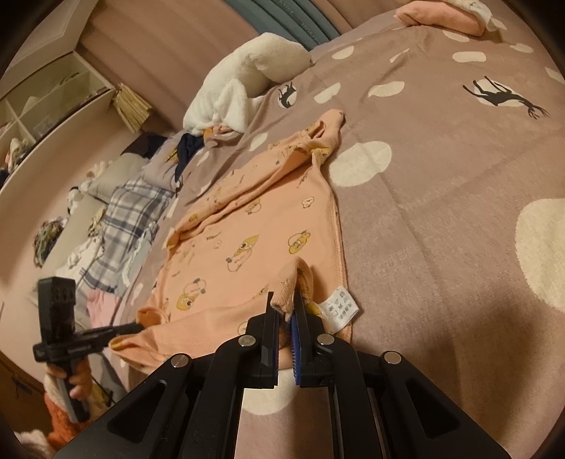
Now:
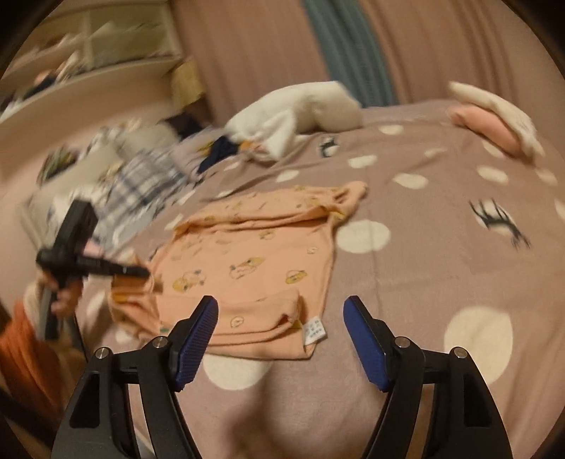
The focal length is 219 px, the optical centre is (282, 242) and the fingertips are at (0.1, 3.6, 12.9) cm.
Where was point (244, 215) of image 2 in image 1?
[224, 198]
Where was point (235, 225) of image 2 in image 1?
[219, 212]
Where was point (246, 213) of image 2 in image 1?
[225, 194]
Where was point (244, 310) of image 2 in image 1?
[246, 313]
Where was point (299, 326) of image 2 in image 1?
[317, 310]
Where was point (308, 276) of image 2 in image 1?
[313, 236]
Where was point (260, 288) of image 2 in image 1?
[263, 272]
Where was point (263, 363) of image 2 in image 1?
[292, 371]
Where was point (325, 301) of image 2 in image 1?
[344, 261]
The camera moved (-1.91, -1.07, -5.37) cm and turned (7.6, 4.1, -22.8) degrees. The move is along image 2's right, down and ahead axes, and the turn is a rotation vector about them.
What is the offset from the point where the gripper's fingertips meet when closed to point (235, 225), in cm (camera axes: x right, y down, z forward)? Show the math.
Match in image 1: (219, 212)
Lens distortion: small
Corrected for the turn = (219, 212) rotated by (-7.6, -4.1, 22.8) degrees = (214, 215)
Shift in x = 214 - 235 = -21 px
Pixels from centre = 214 - 282 = -68 px
Depth = (focal length * move right - pixels from centre * move ahead) / shift = (219 * (-1.91) - (-68) * (-5.37)) / (-21) = (-418.29 - 365.16) / (-21) = -783.45 / (-21) = 37.3 cm
Right of the camera: about -8.1 cm
Down from the camera: about -3.1 cm
Offset = (right, down, depth) - fingertips = (-8.1, -3.1, 37.3) - (0.1, 3.6, 12.9) = (-8.2, -6.7, 24.4) cm
Would closing now pinch that exact spot? no
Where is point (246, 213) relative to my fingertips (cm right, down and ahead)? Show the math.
Match in image 1: (225, 194)
Lens distortion: small
Corrected for the turn = (225, 194) rotated by (-7.6, -4.1, 22.8) degrees = (227, 201)
Shift in x = 227 - 246 = -19 px
Pixels from centre = 227 - 282 = -55 px
Depth = (focal length * move right - pixels from centre * move ahead) / shift = (219 * (-1.91) - (-55) * (-5.37)) / (-19) = (-418.29 - 295.35) / (-19) = -713.64 / (-19) = 37.6 cm
Right of the camera: about -6.2 cm
Down from the camera: about -5.2 cm
Offset = (right, down, depth) - fingertips = (-6.2, -5.2, 37.6) - (0.1, 3.6, 12.9) = (-6.3, -8.8, 24.7) cm
Would closing now pinch that exact spot? no
